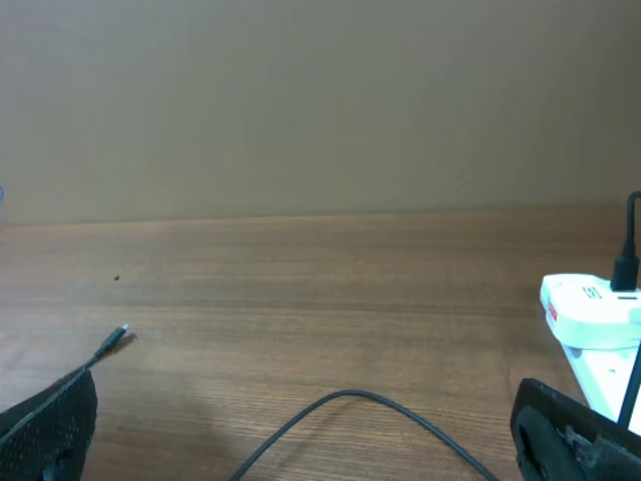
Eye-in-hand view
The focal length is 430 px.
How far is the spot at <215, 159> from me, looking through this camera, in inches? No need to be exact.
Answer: 24 in.
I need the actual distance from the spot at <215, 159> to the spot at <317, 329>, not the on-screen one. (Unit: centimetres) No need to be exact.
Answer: 33 cm.
